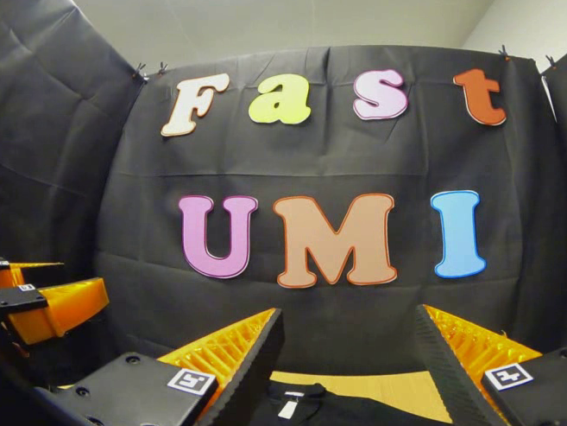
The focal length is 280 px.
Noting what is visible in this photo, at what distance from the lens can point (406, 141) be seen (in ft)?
2.92

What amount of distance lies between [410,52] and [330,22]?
4.197 feet

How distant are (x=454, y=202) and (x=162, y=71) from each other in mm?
1447

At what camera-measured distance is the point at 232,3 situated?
5.231 ft

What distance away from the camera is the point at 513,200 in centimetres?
75.4

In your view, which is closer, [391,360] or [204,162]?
[391,360]

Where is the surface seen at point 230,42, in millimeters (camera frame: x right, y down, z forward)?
(-545, -1665, 2063)

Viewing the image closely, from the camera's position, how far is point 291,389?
63.5 cm

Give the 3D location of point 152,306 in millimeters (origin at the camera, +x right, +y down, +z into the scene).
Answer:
(-472, 361, 866)

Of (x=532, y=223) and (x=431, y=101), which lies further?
(x=431, y=101)

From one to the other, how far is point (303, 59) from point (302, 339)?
1216 mm

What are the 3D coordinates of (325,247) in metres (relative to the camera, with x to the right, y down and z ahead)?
(0.131, 0.121, 0.876)

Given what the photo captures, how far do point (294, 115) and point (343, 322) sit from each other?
0.82m

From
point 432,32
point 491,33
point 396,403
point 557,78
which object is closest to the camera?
point 396,403

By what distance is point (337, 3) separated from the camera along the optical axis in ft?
5.21

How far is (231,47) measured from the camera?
2.13 m

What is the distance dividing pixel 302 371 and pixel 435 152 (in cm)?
96.8

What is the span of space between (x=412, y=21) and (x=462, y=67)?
1400 mm

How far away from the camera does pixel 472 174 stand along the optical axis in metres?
0.81

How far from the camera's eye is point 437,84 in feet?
2.99

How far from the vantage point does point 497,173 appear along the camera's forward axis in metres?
0.79

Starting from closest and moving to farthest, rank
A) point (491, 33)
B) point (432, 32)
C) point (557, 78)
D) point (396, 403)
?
point (396, 403) < point (557, 78) < point (491, 33) < point (432, 32)

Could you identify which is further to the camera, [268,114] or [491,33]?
[491,33]
